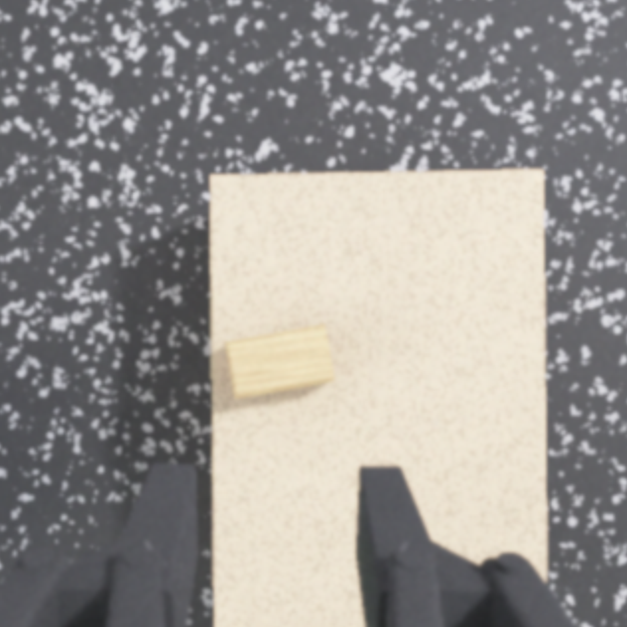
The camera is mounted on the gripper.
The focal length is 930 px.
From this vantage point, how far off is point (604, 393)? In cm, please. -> 41.2 cm
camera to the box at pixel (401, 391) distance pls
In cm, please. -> 34.1 cm
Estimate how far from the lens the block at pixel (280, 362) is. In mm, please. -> 323 mm
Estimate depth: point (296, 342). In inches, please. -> 12.7 in
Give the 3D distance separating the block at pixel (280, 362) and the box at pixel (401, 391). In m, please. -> 0.049 m
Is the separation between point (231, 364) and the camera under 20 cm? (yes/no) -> no
